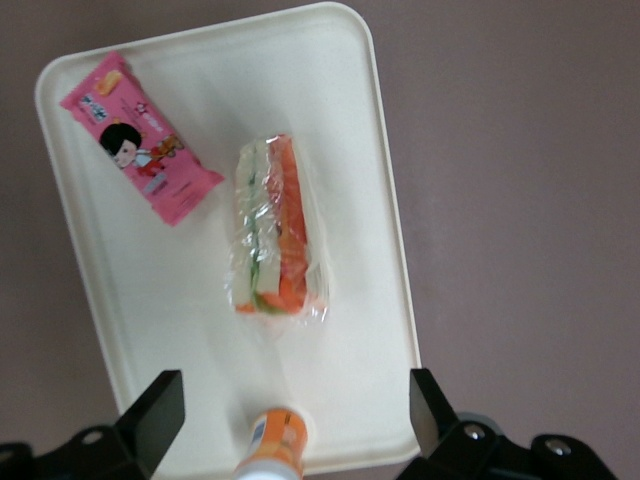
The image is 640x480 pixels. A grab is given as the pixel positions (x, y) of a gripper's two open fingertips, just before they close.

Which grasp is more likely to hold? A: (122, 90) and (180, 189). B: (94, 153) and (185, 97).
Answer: B

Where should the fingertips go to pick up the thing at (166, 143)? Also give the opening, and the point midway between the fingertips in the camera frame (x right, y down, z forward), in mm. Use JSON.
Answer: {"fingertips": [[108, 171], [196, 109]], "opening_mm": 88, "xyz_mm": [-137, -79, 304]}

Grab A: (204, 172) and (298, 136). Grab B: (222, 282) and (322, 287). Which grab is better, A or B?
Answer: B

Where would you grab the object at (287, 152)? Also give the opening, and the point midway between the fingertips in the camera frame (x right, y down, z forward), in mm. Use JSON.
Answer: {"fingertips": [[208, 269], [330, 233]], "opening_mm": 82, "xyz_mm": [-36, 7, 247]}

